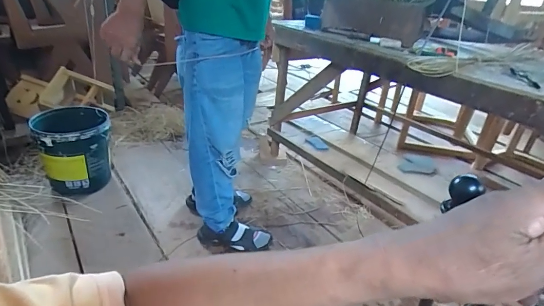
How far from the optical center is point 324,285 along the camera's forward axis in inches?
9.07

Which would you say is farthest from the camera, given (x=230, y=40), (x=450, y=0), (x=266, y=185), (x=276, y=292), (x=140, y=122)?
(x=140, y=122)

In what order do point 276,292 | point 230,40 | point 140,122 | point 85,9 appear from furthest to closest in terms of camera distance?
point 85,9
point 140,122
point 230,40
point 276,292

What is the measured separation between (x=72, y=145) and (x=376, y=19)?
1363 millimetres

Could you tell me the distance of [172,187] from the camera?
1684 mm

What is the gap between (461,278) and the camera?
194 millimetres

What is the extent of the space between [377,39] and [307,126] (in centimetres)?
108.9

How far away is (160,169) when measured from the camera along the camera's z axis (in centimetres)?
181.1

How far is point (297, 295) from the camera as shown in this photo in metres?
0.239

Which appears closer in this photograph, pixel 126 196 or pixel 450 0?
pixel 450 0

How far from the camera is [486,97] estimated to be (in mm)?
987

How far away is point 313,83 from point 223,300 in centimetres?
139.4

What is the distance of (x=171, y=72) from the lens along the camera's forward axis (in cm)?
275.4

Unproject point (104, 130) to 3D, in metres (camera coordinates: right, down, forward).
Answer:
(-0.732, -0.099, 1.507)

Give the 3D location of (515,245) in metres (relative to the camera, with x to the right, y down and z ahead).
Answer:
(0.132, 0.050, 0.186)

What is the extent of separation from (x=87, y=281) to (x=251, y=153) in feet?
5.854

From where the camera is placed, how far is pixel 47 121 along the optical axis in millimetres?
1625

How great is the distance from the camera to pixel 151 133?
206.9 centimetres

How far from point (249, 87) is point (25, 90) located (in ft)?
5.721

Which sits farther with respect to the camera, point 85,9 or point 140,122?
point 85,9

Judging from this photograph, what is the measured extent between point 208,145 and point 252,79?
32.7 cm

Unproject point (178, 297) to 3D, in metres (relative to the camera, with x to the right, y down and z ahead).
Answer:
(-0.072, 0.112, 0.266)

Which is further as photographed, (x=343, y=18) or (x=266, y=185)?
(x=266, y=185)
